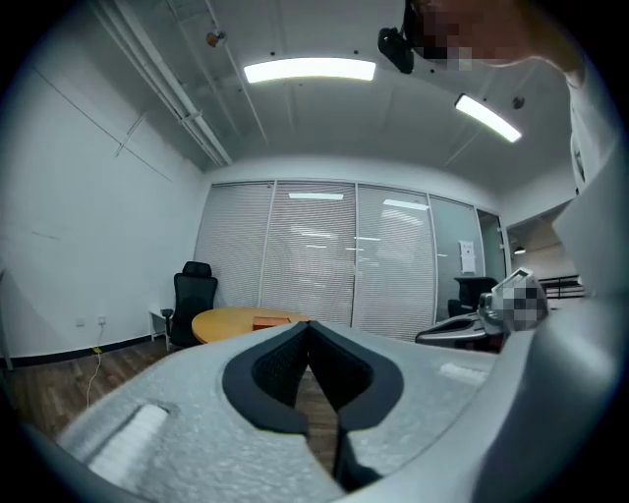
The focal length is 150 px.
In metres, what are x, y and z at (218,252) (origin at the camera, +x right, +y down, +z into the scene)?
(-1.282, 0.040, 1.813)

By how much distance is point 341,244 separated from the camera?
175.1 centimetres

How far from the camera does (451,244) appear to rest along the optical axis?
1.679 m

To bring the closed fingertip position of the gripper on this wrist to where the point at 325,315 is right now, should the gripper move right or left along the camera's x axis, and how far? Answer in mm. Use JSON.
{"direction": "right", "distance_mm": 135}

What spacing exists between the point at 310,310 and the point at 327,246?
78.7 cm

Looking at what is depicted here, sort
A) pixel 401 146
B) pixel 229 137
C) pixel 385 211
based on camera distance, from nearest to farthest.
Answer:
pixel 385 211 → pixel 401 146 → pixel 229 137

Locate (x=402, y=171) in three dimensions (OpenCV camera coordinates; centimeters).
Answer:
(134.3, -118.9, 188.9)

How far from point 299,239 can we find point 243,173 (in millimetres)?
1389

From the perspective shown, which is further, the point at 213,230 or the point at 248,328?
the point at 213,230

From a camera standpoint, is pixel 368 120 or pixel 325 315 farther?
pixel 368 120

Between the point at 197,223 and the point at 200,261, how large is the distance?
23.54 inches

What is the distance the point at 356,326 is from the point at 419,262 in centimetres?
113.0

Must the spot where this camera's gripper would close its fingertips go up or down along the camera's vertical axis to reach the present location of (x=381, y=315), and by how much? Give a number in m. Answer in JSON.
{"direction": "down", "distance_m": 0.727}

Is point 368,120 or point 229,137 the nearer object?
point 368,120

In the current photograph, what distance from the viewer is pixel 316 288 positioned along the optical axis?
1.674 meters

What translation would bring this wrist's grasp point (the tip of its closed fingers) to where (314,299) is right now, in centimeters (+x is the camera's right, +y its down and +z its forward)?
(-0.1, 51.2, 154.4)

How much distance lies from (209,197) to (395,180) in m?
2.811

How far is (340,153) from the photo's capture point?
6.474 ft

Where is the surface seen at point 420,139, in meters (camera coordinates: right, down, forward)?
(1.980, -2.066, 2.011)

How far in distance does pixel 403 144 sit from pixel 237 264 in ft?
10.510

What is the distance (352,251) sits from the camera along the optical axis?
173.0cm

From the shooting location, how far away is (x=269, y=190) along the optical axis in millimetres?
1932

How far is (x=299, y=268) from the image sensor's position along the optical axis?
172.2cm

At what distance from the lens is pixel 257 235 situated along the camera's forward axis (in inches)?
71.78

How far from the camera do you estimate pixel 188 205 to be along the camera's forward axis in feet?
5.899

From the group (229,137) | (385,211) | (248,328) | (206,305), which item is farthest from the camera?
(229,137)

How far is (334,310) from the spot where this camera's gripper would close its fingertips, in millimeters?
1661
